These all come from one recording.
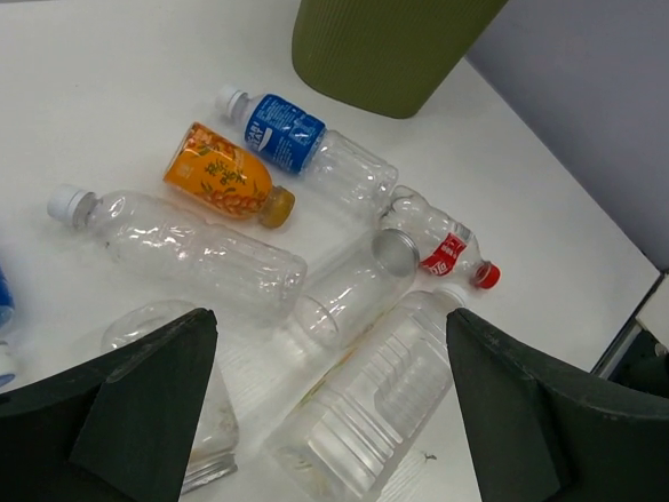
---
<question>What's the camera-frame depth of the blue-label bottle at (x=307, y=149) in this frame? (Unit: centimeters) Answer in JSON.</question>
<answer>{"value_cm": 46.8}</answer>
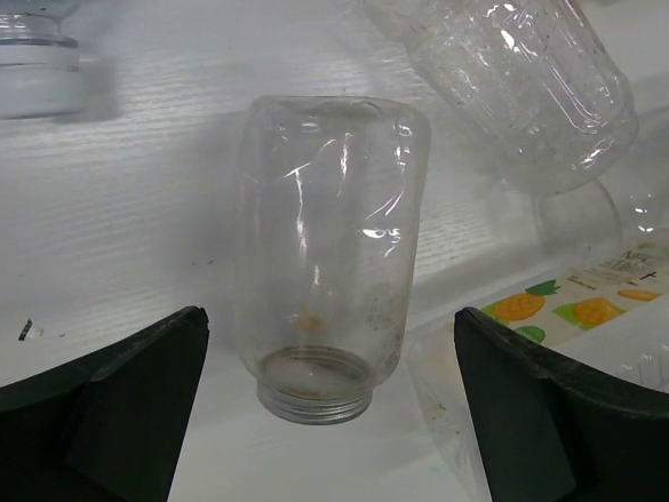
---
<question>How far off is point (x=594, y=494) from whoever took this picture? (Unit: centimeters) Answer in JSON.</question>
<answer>{"value_cm": 6.6}</answer>
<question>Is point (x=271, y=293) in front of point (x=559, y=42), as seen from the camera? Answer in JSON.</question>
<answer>{"value": false}</answer>
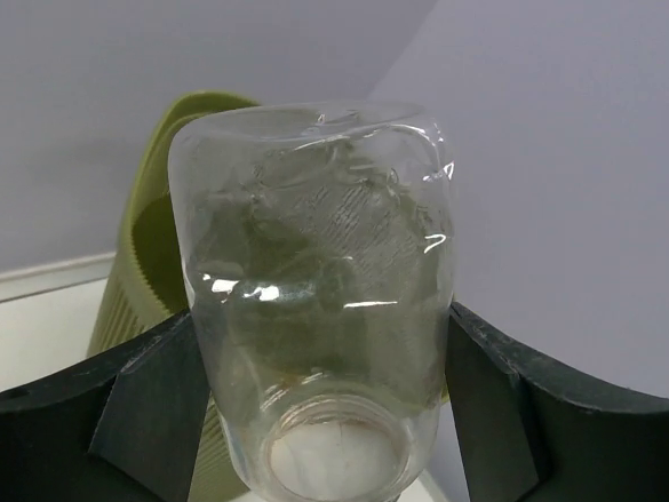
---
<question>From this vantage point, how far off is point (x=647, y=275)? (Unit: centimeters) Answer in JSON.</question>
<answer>{"value_cm": 44.5}</answer>
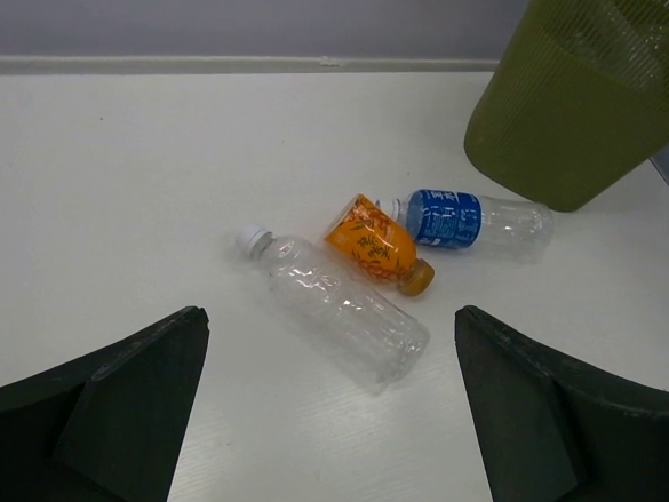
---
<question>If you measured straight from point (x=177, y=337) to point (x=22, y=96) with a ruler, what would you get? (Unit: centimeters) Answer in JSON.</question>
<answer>{"value_cm": 54.1}</answer>
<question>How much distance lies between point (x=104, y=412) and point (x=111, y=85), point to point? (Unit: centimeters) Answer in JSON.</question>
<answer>{"value_cm": 57.2}</answer>
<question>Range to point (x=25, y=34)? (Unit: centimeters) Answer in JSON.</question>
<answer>{"value_cm": 54.8}</answer>
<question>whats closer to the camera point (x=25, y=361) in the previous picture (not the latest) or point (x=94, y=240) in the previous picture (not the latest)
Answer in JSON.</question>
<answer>{"value": "point (x=25, y=361) in the previous picture (not the latest)"}</answer>
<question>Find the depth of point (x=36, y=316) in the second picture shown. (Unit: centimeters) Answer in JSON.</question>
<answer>{"value_cm": 20.3}</answer>
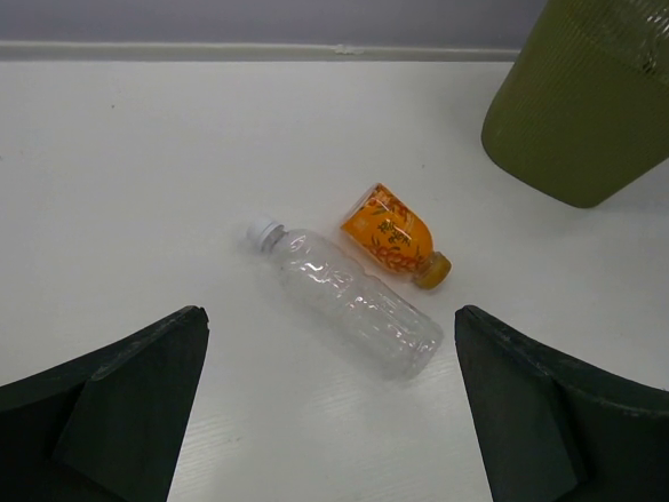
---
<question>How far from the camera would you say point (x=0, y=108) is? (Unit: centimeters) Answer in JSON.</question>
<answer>{"value_cm": 48.9}</answer>
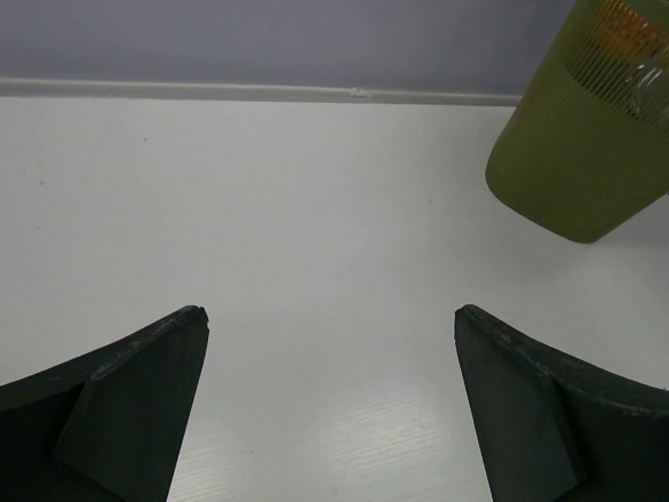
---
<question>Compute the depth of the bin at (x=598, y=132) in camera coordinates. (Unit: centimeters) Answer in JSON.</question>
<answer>{"value_cm": 49.2}</answer>
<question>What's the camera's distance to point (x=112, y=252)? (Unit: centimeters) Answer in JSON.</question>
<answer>{"value_cm": 47.2}</answer>
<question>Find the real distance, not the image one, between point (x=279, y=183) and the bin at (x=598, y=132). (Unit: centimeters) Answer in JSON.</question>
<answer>{"value_cm": 37.7}</answer>
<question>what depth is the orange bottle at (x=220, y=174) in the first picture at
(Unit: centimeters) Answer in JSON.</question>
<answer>{"value_cm": 40.1}</answer>
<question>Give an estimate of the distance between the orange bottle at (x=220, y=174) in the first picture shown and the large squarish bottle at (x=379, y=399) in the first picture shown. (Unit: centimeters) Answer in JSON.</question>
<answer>{"value_cm": 23.5}</answer>
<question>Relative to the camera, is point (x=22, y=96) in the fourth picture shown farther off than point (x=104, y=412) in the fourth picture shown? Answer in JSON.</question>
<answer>{"value": true}</answer>
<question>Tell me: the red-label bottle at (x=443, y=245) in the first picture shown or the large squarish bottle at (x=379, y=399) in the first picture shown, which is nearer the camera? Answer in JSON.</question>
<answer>{"value": "large squarish bottle"}</answer>
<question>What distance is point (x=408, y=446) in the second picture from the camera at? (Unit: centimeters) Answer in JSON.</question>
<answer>{"value_cm": 26.8}</answer>
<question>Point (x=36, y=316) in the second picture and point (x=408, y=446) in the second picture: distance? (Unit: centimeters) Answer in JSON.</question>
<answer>{"value_cm": 21.2}</answer>
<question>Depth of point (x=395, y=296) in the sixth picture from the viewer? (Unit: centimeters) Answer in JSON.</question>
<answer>{"value_cm": 51.3}</answer>
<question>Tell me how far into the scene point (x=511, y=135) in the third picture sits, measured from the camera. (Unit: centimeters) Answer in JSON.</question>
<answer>{"value_cm": 50.7}</answer>
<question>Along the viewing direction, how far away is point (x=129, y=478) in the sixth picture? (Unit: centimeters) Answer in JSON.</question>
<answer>{"value_cm": 9.7}</answer>
